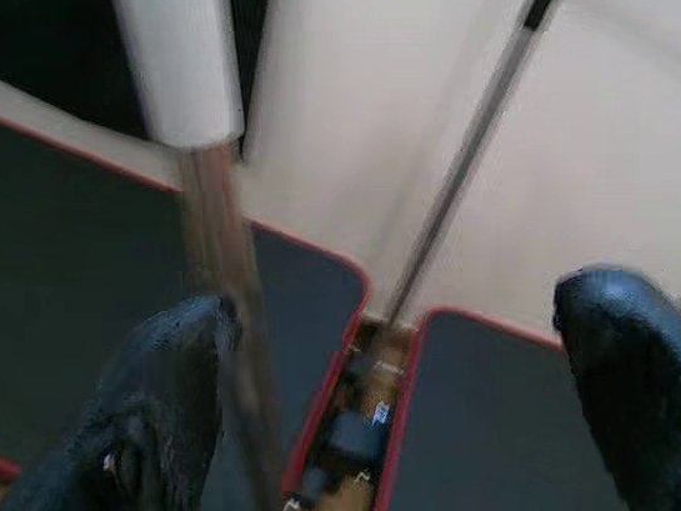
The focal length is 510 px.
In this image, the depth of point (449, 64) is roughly 58.9 cm.
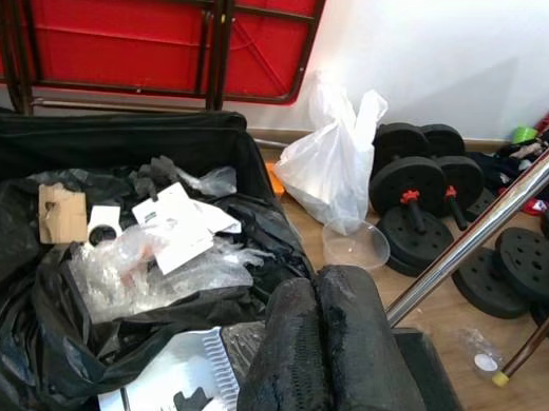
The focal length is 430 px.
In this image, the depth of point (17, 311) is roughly 57.4 cm.
